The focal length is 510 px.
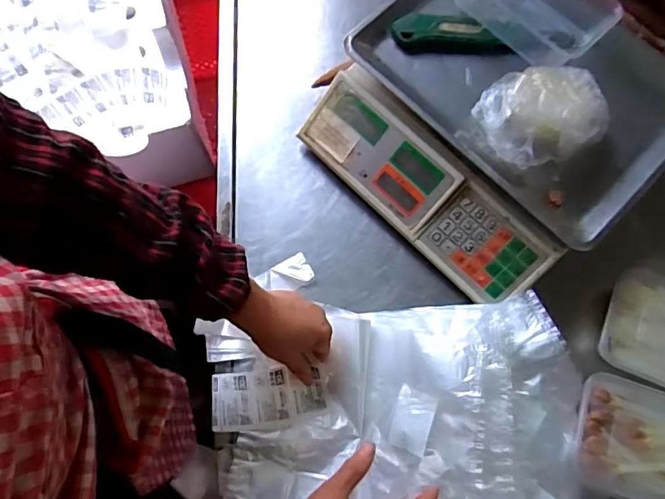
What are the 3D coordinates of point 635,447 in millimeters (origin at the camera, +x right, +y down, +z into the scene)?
(298, 194, 498)

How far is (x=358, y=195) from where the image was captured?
1.953ft

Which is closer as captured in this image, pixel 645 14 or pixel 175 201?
pixel 175 201

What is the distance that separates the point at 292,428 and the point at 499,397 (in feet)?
0.692

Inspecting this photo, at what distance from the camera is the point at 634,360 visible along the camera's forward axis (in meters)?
0.523

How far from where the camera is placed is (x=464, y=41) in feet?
1.825

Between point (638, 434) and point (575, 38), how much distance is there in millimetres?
418

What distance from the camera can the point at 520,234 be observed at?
529 millimetres

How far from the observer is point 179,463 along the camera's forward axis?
0.578 metres

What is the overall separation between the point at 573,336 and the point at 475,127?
28.0cm

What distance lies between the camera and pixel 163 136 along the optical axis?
0.644 meters

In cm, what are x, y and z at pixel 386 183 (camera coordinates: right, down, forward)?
(6.1, -7.4, 57.3)

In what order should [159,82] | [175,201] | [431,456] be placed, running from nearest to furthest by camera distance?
1. [175,201]
2. [431,456]
3. [159,82]

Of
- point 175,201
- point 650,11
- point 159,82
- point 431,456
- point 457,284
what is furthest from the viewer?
point 159,82

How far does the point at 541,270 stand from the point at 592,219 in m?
0.069

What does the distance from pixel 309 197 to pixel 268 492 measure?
0.326m

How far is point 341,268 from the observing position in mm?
585

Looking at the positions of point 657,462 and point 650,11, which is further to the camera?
point 650,11

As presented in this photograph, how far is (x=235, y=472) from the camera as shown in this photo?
519 millimetres

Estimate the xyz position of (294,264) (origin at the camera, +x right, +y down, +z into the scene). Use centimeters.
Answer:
(-4.4, 1.7, 58.1)

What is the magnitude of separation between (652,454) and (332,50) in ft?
1.894

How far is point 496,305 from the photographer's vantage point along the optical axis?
0.531m
